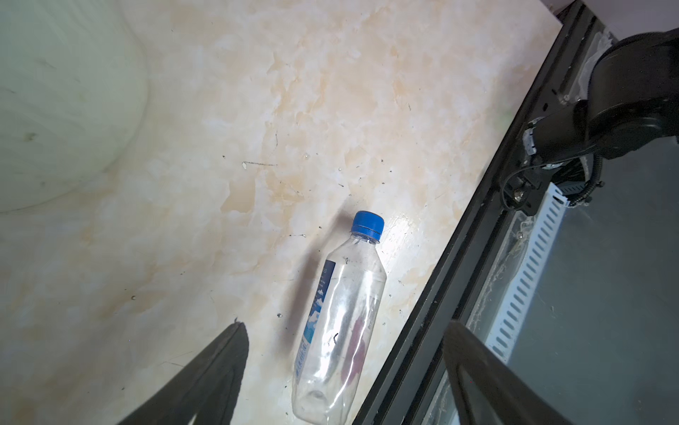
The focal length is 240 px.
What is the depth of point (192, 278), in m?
0.218
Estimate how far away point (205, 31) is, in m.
0.255
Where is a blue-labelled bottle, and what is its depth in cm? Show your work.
Pixel: (340, 323)
Edges: (310, 309), (373, 326)
Span in pixels = √((373 - 310)² + (326 - 309)²) = 65 px
Actual span ≈ 5.4 cm
Depth = focal length · actual span / span in pixels = 240 · 5.4 / 65 = 19.9 cm
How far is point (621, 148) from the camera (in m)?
0.238
